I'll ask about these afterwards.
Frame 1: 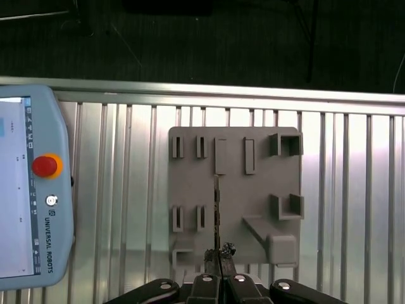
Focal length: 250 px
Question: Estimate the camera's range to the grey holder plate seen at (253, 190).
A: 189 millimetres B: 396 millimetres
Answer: B: 396 millimetres

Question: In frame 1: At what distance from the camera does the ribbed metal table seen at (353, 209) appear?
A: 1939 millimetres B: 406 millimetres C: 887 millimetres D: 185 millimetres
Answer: B: 406 millimetres

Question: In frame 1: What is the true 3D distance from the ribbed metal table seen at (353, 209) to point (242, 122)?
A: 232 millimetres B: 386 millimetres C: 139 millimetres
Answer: A: 232 millimetres

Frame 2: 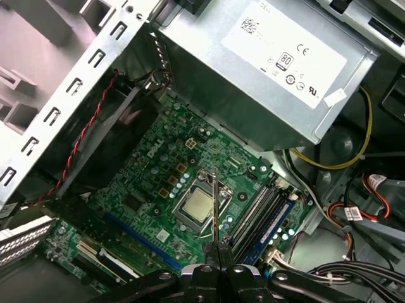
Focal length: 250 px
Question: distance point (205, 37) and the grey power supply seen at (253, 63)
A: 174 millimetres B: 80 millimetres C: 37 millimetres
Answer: C: 37 millimetres

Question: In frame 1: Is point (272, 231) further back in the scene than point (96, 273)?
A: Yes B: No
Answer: B: No

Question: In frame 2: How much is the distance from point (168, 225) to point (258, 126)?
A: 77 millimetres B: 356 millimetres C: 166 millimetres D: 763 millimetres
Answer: C: 166 millimetres

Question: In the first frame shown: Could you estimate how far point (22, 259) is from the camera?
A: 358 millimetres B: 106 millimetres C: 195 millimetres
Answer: A: 358 millimetres

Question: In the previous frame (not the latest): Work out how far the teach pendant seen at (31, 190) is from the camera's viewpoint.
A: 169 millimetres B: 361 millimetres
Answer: B: 361 millimetres

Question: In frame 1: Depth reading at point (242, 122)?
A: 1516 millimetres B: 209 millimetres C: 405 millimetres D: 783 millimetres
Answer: C: 405 millimetres

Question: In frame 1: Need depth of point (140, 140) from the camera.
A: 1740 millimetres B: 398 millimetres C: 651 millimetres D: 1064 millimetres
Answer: B: 398 millimetres

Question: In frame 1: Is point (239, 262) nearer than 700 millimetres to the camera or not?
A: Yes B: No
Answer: A: Yes

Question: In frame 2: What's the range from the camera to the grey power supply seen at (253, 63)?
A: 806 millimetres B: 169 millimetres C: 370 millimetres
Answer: B: 169 millimetres

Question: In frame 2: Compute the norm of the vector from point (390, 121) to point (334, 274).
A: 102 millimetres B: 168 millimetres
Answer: B: 168 millimetres

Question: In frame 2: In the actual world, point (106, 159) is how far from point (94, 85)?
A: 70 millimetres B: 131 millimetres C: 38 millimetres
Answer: A: 70 millimetres

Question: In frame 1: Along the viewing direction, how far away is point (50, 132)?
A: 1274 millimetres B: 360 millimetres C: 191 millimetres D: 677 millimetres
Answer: B: 360 millimetres

